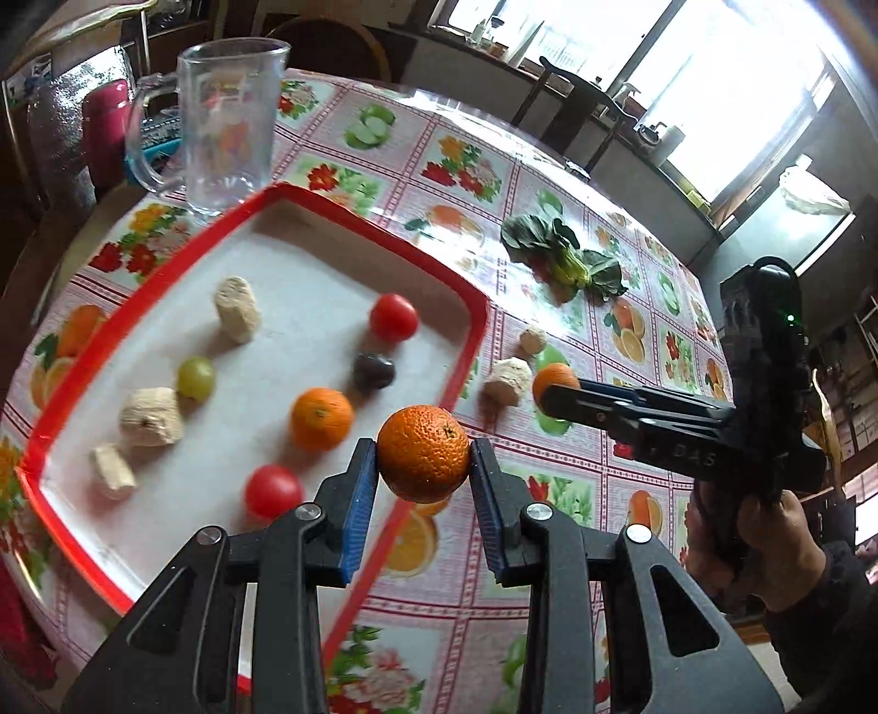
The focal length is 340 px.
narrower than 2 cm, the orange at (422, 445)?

no

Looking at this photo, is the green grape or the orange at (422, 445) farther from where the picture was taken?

green grape

